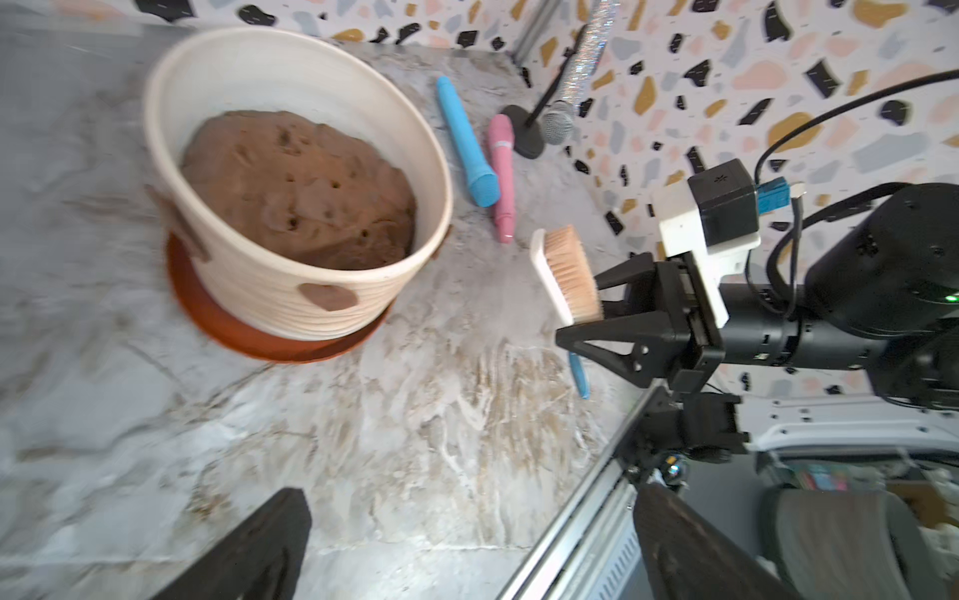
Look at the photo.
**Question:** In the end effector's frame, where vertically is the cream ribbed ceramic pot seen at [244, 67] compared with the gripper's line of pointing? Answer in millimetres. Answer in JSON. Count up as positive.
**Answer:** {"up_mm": 129}

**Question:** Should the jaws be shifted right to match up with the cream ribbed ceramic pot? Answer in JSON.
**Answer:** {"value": false}

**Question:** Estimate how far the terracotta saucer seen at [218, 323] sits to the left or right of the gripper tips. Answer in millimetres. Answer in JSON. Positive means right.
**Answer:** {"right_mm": -238}

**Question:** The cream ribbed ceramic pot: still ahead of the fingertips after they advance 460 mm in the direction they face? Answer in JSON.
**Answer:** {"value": false}

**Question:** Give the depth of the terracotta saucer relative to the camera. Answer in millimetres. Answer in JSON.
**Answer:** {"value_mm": 314}

